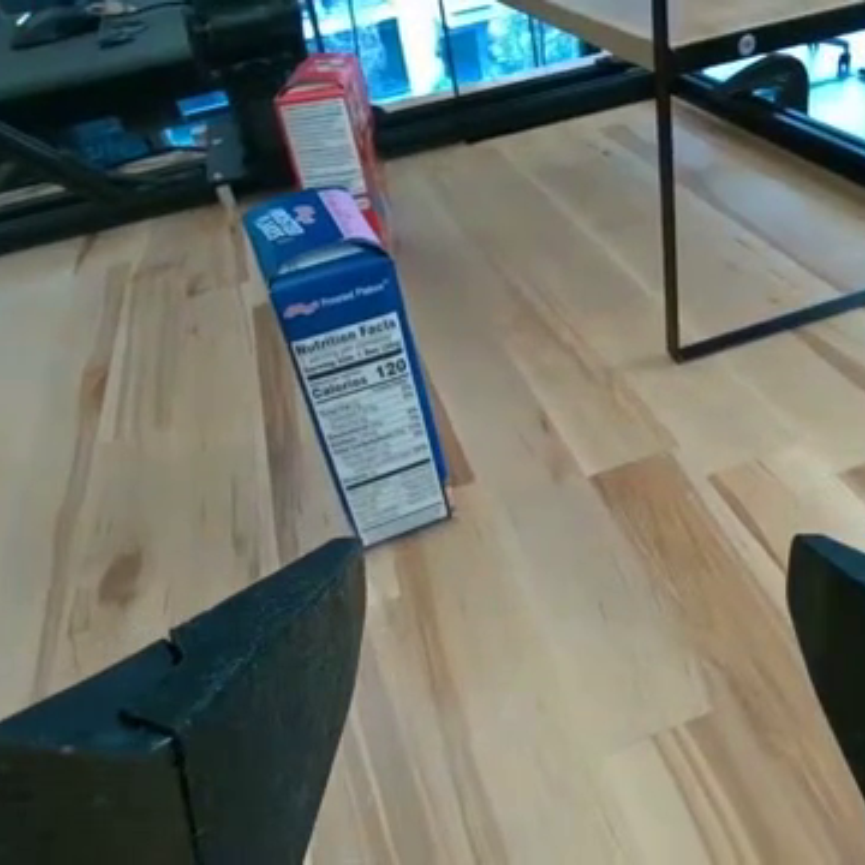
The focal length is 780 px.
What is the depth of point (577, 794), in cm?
22.8
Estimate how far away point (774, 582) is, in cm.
27.8
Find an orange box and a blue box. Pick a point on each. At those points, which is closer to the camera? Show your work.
Orange box: pixel (323, 109), depth ≈ 43.5 cm
Blue box: pixel (323, 260), depth ≈ 24.7 cm
Comparison: 24.7 < 43.5
Closer: blue box
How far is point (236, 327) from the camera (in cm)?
48.6
